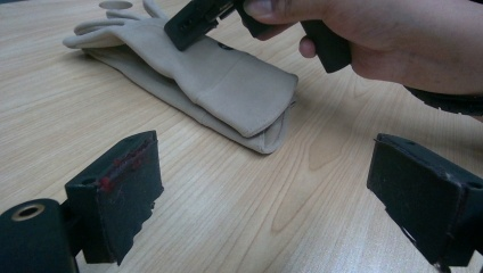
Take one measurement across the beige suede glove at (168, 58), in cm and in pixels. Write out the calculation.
True size ≈ 20.4 cm
Edge pixels: (97, 21), (286, 119)
Size in pixels = sqrt((286 - 97)^2 + (119 - 21)^2) = 213 px
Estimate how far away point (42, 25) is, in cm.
30.9
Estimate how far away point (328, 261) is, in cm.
13.1
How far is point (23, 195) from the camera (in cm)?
14.0
